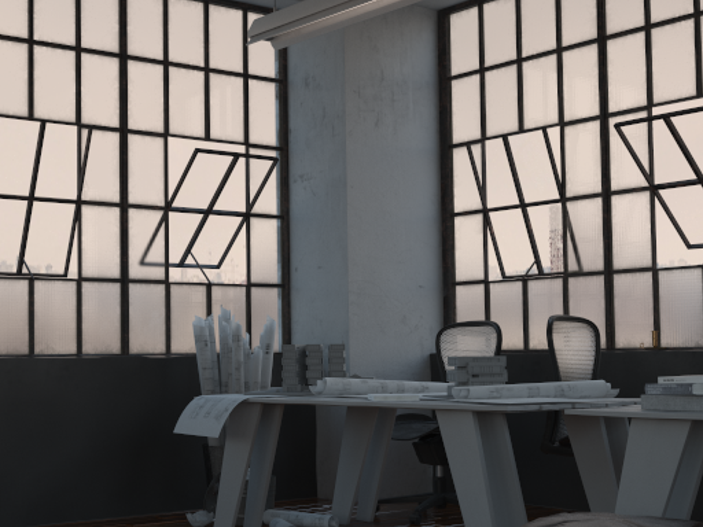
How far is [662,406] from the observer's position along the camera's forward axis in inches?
167

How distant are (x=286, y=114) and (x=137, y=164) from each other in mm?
1197

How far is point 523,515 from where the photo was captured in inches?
188

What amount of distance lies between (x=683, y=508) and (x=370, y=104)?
408 cm

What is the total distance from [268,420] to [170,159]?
49.7 ft

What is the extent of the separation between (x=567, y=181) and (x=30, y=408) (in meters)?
3.39

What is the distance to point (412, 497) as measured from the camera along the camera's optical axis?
6787mm

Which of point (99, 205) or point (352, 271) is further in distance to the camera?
point (352, 271)

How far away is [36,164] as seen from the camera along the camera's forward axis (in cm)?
671

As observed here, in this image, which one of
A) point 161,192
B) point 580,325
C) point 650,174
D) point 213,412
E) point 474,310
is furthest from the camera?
point 474,310

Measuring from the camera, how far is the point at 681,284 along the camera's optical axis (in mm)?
6775

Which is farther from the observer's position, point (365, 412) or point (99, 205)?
point (99, 205)

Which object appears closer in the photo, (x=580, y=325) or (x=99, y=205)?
(x=580, y=325)

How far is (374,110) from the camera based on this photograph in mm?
7755

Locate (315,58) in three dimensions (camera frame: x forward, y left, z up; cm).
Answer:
(783, 24, 131)

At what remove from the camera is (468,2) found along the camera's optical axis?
7.98m

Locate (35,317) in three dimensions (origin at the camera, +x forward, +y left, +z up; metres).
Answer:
(6.73, 1.78, -0.31)

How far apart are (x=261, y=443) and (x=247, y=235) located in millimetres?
2092

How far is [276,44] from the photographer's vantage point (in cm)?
667

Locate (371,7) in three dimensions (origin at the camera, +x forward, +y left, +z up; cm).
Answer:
(610, -9, 127)

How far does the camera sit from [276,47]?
669 centimetres

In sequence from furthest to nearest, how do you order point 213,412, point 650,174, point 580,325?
1. point 650,174
2. point 580,325
3. point 213,412

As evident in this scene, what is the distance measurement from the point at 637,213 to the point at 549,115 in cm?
88
